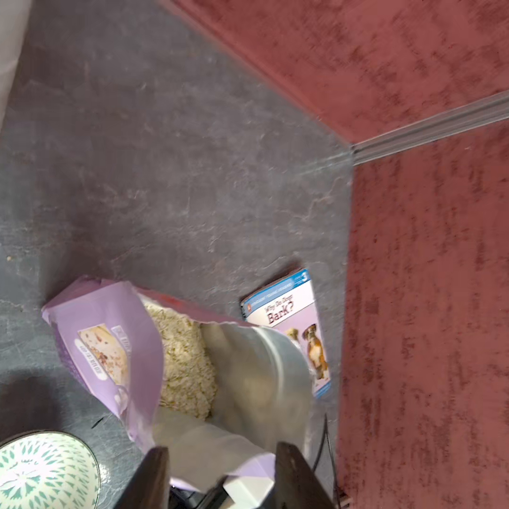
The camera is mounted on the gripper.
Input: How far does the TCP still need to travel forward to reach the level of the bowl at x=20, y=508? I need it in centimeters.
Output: ~11.3 centimeters
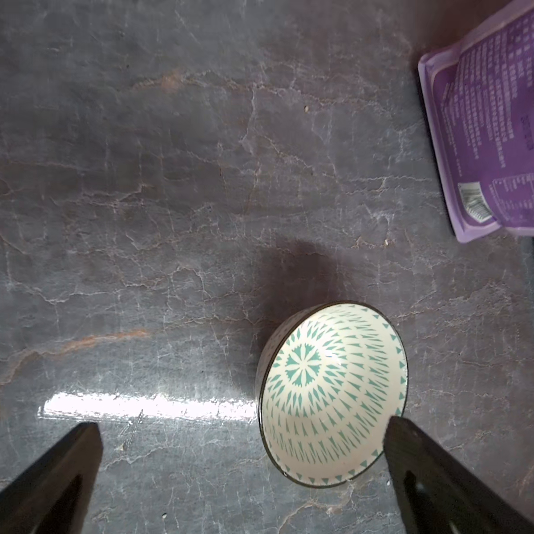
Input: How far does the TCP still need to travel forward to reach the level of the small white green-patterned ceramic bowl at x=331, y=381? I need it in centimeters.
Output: ~11.9 centimeters
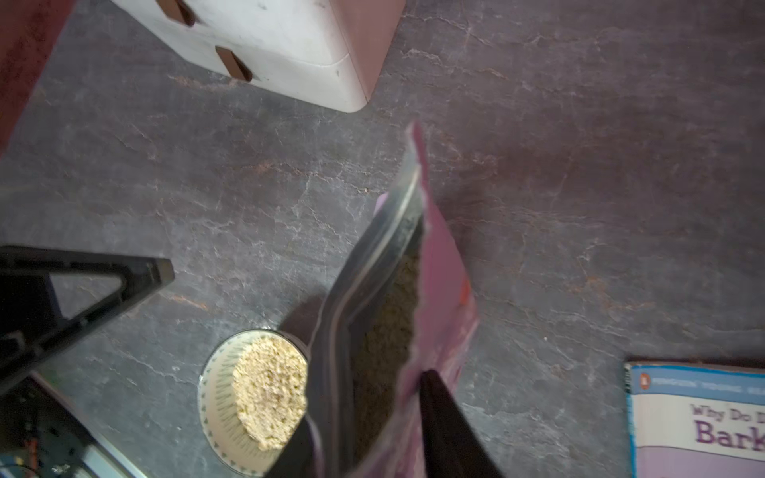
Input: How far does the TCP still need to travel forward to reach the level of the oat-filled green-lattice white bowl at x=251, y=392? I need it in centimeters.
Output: ~9.4 centimeters
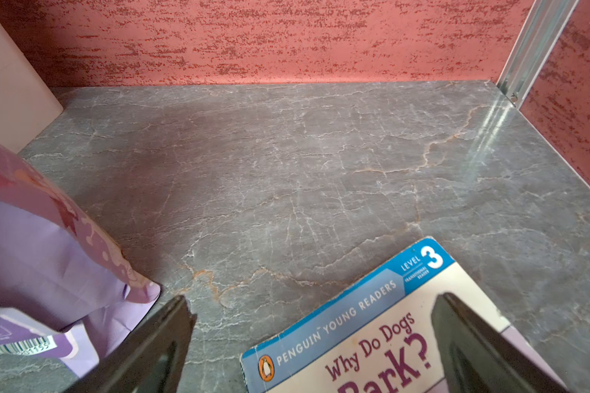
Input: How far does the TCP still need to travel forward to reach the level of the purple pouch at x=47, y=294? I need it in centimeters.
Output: ~2.8 centimeters
